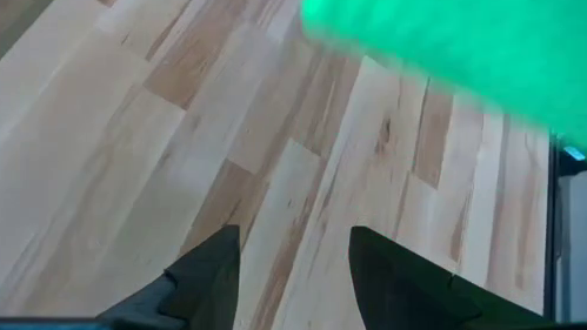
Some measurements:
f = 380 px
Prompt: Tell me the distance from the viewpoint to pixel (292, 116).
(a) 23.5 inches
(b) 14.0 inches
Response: (b)

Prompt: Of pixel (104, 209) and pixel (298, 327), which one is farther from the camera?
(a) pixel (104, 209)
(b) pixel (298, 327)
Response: (b)

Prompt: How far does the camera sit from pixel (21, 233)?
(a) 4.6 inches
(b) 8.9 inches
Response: (b)

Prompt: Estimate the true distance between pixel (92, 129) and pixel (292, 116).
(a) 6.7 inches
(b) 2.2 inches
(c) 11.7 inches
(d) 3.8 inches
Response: (a)

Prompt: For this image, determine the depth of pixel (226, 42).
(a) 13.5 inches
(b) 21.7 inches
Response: (a)

